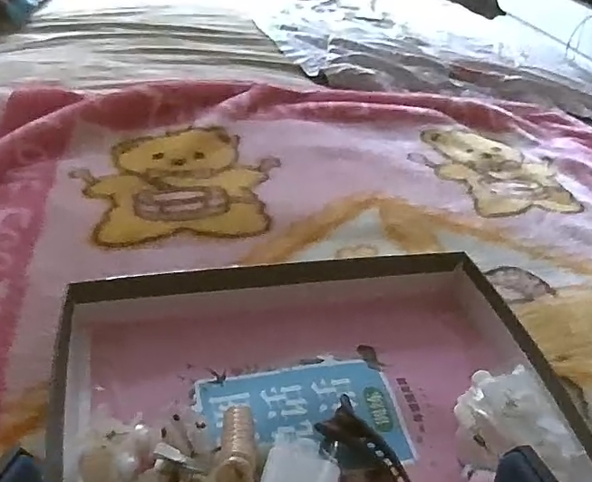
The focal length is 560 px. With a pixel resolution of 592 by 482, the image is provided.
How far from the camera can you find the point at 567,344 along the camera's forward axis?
41.3cm

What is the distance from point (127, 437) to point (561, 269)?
42.5cm

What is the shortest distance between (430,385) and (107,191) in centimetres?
34.2

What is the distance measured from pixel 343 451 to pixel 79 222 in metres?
0.31

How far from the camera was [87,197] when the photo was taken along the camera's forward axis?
0.50m

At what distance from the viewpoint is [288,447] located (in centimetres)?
28.2

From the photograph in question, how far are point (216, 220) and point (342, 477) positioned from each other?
0.27 meters

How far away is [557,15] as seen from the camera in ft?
6.36

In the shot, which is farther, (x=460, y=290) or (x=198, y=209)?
(x=198, y=209)

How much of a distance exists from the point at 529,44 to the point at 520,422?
1.31m

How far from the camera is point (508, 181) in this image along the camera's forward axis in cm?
63.6

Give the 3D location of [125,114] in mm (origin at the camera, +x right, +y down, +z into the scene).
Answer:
(-199, -152, 630)

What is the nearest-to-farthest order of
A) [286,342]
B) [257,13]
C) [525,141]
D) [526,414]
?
[526,414]
[286,342]
[525,141]
[257,13]

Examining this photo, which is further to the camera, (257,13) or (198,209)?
(257,13)

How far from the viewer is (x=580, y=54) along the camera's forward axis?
1.84m

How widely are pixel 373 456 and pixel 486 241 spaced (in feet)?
0.96

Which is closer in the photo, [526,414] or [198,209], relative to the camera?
[526,414]

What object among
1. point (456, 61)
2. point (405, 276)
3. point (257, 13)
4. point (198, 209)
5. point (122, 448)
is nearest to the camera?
point (122, 448)

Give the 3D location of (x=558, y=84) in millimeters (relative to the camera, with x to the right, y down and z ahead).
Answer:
(500, -307, 957)

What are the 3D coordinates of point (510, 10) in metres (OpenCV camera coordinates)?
(0.961, -1.048, 2.230)

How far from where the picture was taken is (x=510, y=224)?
0.55m

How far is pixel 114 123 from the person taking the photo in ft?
2.03

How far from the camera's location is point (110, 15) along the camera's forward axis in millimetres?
1113
